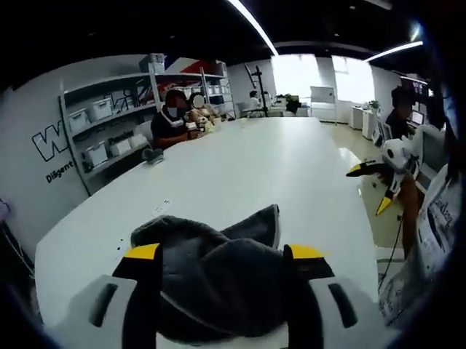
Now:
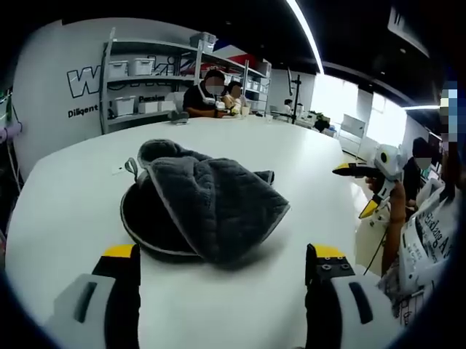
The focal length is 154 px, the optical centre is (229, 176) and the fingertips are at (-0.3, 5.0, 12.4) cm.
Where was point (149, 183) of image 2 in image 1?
[169, 302]
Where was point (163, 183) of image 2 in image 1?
[179, 300]
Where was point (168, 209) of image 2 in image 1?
[191, 317]
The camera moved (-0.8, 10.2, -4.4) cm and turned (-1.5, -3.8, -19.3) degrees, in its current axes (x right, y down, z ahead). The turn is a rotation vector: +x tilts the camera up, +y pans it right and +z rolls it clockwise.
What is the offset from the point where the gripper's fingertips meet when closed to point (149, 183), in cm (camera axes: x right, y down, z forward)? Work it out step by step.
Same point in image 1: (169, 302)
Lens distortion: too large to triangulate
Estimated depth: about 17.7 cm
Right of the camera: about -10.1 cm
Down from the camera: about 1.0 cm
Offset = (right, down, depth) - fingertips = (-10.1, 1.0, 17.7) - (-0.3, 5.0, 12.4) = (-9.8, -4.0, 5.3) cm
Is that point where the fingertips would close? no
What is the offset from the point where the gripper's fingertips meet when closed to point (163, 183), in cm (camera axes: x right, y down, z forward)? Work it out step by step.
Same point in image 1: (179, 300)
Lens distortion: too large to triangulate
Estimated depth: about 17.0 cm
Right of the camera: about -7.7 cm
Down from the camera: about 0.9 cm
Offset = (right, down, depth) - fingertips = (-7.7, 0.9, 17.0) - (-0.3, 5.0, 12.4) = (-7.4, -4.1, 4.6) cm
Is that point where the fingertips would close? no
